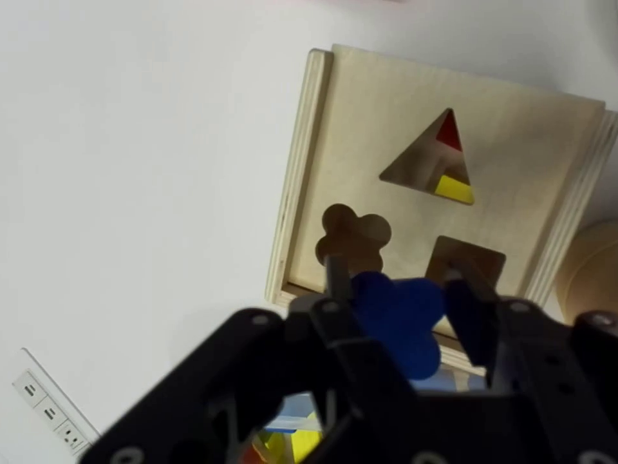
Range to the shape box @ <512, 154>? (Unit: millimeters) About 226 mm.
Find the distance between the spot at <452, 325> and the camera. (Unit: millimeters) About 157 mm.
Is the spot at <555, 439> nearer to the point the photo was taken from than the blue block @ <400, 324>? Yes.
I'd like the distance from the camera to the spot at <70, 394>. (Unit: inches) About 23.0 in.
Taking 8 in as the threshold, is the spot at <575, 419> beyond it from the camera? No.
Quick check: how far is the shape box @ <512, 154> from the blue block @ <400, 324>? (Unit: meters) About 0.113 m.
